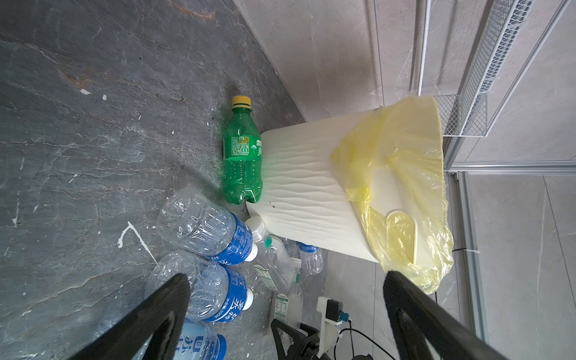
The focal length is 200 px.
Q: What's the horizontal offset of the green bottle at x=243, y=162 from the tool tip in this view? Give it in cm.
A: 6.4 left
Q: Robot, how far forward along the tool axis is the bin at x=299, y=174 from your fingertips? Give it in cm. Leave out the unit.
A: 21.6
Q: Based on this wrist cam shot, is the bin at x=299, y=174 left of where the TCP is now?
A: no
Q: Tell me the distance from the viewpoint to the green bottle at x=243, y=162. Give it in cm. Leave out the unit.
A: 30.5
